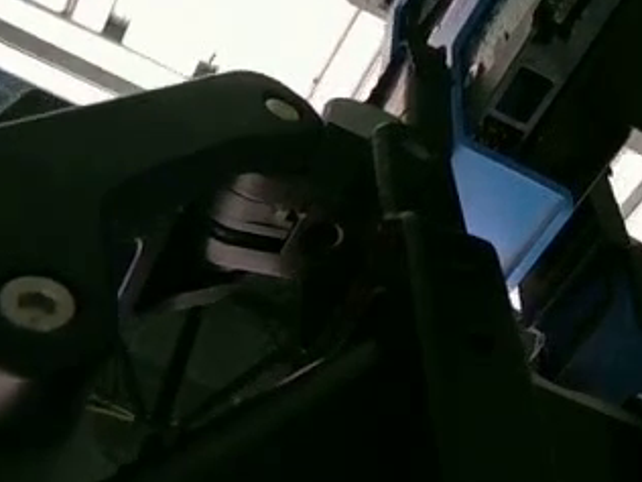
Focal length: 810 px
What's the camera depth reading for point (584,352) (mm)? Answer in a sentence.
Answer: Point (584,352) lies at roughly 118 millimeters from the camera.
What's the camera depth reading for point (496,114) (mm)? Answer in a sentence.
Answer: Point (496,114) lies at roughly 119 millimeters from the camera.
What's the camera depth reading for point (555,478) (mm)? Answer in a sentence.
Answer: Point (555,478) lies at roughly 69 millimeters from the camera.
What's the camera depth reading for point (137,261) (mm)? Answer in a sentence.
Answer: Point (137,261) lies at roughly 99 millimeters from the camera.
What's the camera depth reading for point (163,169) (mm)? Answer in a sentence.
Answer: Point (163,169) lies at roughly 91 millimeters from the camera.
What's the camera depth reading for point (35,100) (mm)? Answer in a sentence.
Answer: Point (35,100) lies at roughly 1294 millimeters from the camera.
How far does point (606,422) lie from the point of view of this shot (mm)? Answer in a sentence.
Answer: Point (606,422) appears at a camera distance of 88 millimeters.
